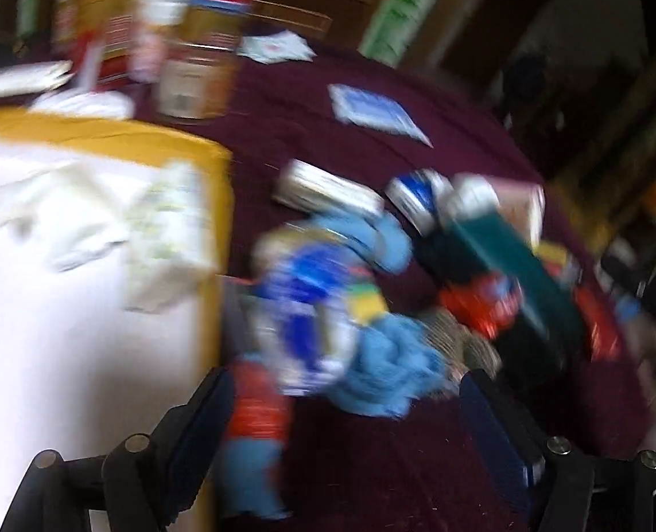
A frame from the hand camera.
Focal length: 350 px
Query: Say how far the spot at pixel column 594, row 281 is from the spot at pixel column 251, row 396.
a) 1229 mm
b) 569 mm
Result: b
Query: Give me the range from the camera to the spot at pixel column 251, row 396.
a) 201 mm
b) 144 mm
Result: b
Query: Could you estimate how far the spot at pixel column 503, row 163 is from the camera?
a) 583 mm
b) 291 mm
Result: a
Query: Straight-line distance, the spot at pixel column 565, row 140 to the spot at pixel column 274, row 68?
a) 5816 mm
b) 10043 mm
c) 17341 mm
d) 3368 mm
Result: d
Query: How far into the scene is the spot at pixel column 274, row 68, counting from the camera?
a) 667 mm
b) 442 mm
Result: b
